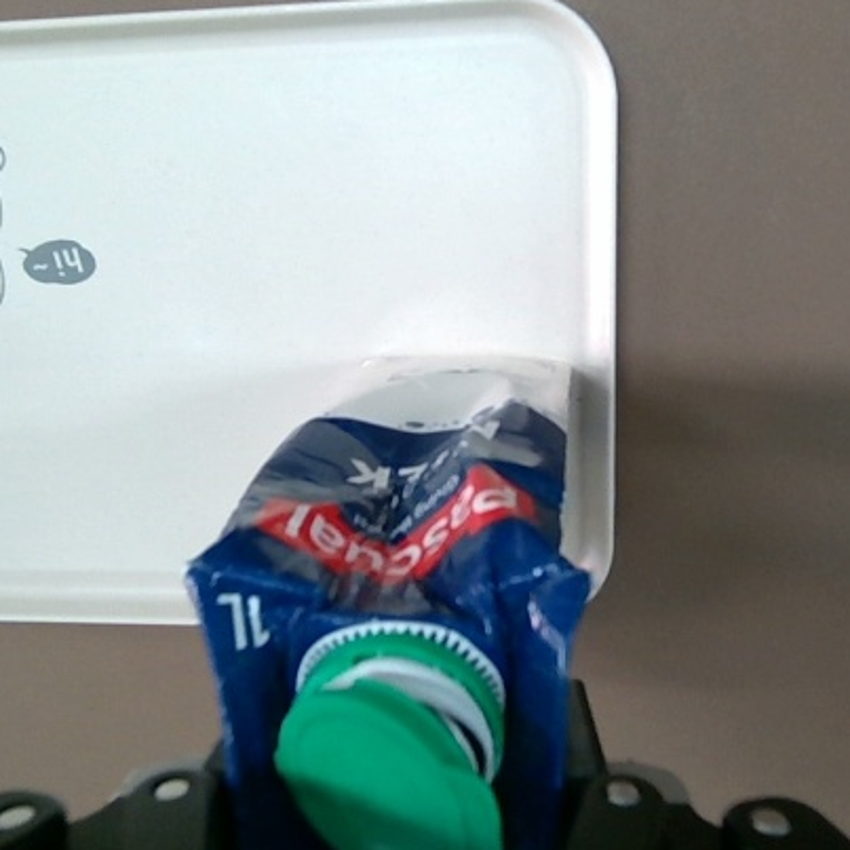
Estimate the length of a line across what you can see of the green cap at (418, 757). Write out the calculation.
Actual size ≈ 3.2 cm
Edge pixels: (275, 755), (498, 759)
Size in the image = √((498 - 275)² + (759 - 755)²) = 223 px
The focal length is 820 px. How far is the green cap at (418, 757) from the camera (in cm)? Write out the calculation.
Distance from the camera = focal length × actual size / size in the image = 820 × 3.2 / 223 = 11.8 cm
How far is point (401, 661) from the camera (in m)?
0.114
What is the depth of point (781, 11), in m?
0.259
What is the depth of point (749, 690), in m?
0.319
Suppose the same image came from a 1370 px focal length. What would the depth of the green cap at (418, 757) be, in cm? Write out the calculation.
Distance from the camera = focal length × actual size / size in the image = 1370 × 3.2 / 223 = 19.7 cm
